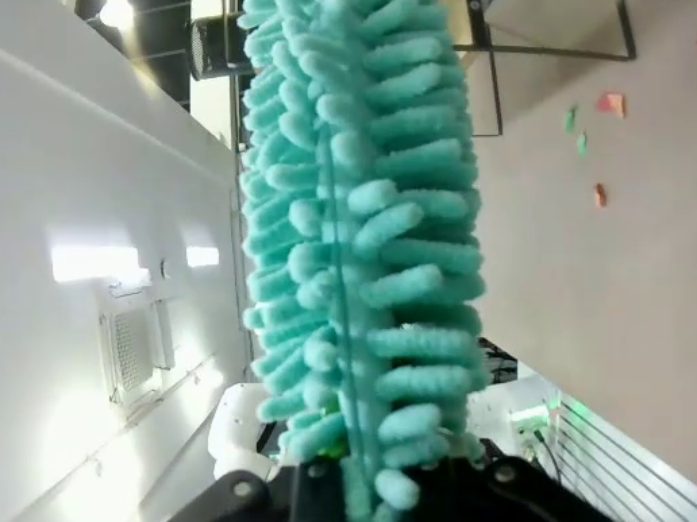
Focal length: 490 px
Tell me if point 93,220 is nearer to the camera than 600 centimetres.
yes
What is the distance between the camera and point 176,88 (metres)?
4.840 metres
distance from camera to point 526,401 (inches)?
37.1 inches
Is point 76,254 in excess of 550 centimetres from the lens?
no
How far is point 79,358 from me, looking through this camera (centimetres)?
245.5 centimetres
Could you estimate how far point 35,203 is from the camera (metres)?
2.162 metres
